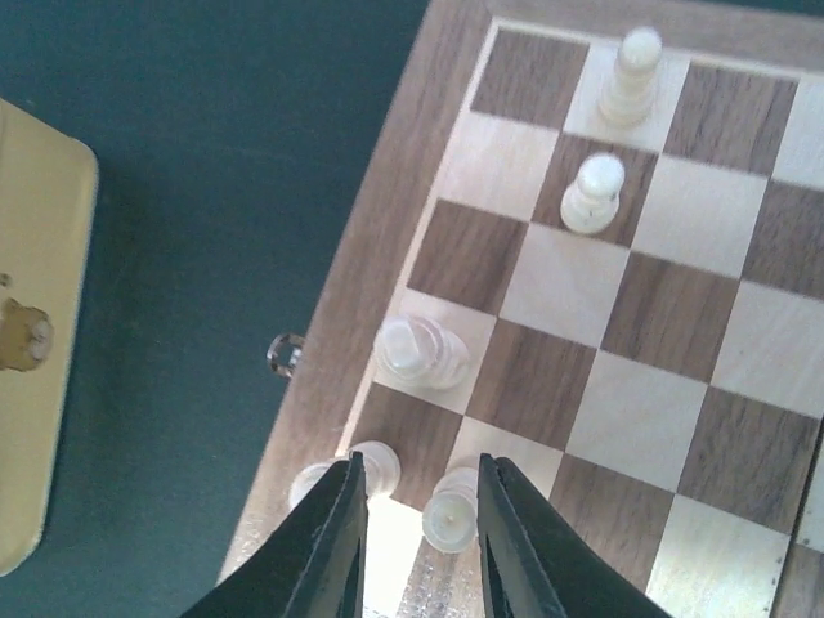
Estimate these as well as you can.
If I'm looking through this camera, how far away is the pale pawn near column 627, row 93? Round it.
It's roughly 0.14 m from the lens.
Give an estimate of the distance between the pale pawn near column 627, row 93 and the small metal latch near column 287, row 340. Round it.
Roughly 0.13 m in a straight line.
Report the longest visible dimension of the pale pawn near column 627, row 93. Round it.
Looks like 0.03 m.
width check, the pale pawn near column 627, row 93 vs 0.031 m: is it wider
nope
